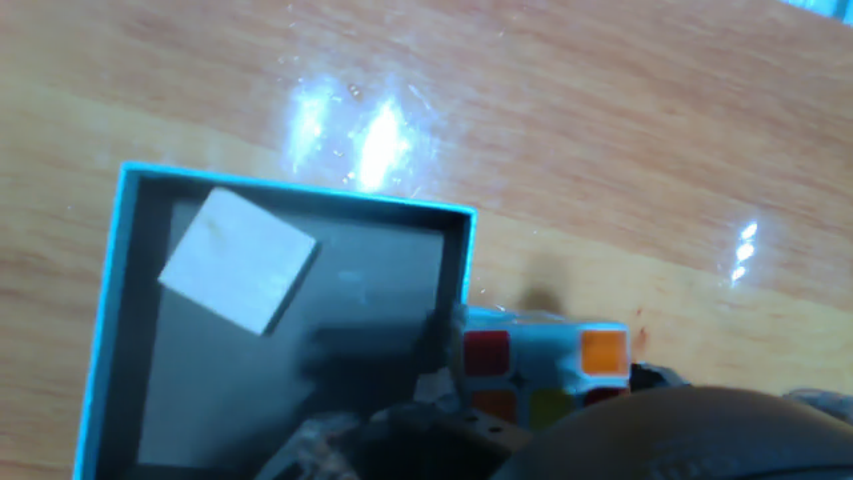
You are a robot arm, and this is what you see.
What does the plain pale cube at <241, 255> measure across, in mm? 49 mm.
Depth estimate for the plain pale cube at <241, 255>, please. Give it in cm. 26.0 cm.
